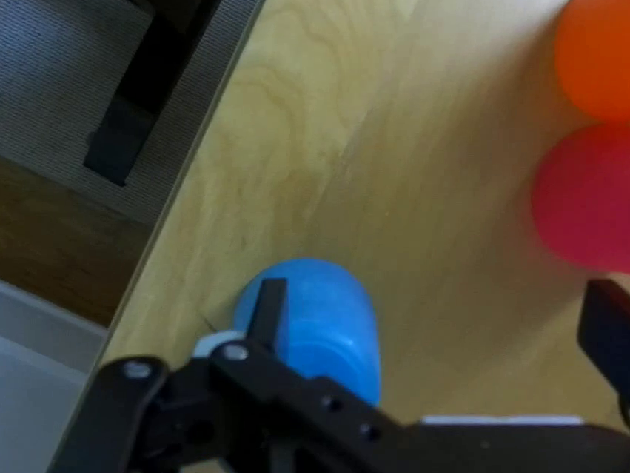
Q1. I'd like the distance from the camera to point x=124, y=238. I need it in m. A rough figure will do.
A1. 1.06

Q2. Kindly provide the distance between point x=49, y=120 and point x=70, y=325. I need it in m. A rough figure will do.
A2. 0.38

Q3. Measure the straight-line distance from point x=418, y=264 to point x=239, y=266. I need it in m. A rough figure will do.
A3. 0.09

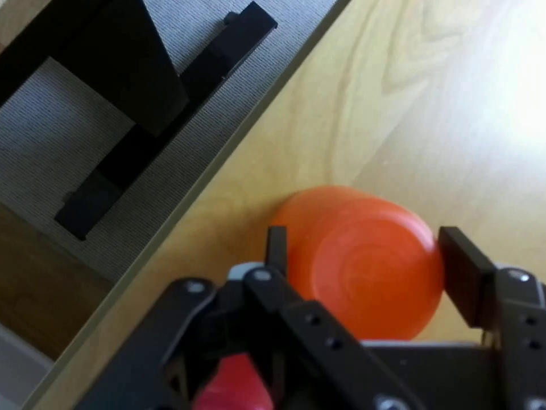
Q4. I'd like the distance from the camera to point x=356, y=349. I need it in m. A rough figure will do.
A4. 0.08

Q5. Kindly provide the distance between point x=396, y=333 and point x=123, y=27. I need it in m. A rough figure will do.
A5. 0.39

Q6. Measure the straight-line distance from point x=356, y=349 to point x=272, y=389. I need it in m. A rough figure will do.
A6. 0.03

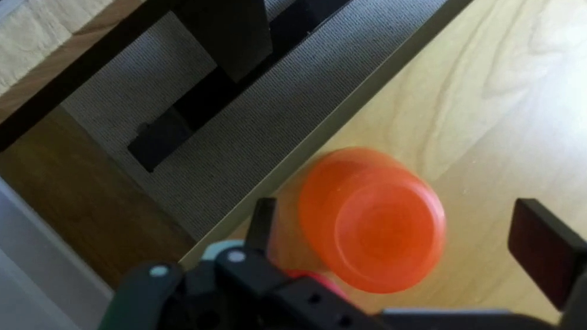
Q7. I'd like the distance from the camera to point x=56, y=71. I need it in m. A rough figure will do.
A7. 0.32

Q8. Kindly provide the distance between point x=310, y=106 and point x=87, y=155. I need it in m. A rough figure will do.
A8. 0.54

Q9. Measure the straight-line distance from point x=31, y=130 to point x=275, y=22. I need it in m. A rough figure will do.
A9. 0.64

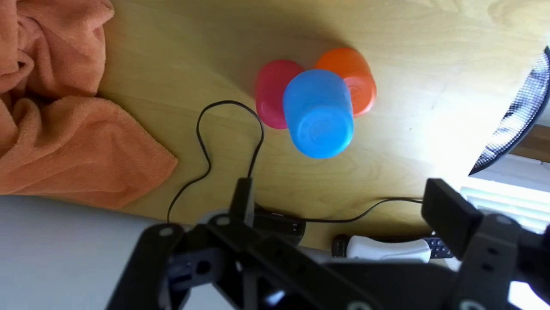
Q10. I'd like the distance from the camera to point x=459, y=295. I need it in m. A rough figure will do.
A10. 0.07

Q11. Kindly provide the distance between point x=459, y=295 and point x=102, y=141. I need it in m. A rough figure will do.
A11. 0.47

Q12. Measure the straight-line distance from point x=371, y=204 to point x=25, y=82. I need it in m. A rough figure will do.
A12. 0.53

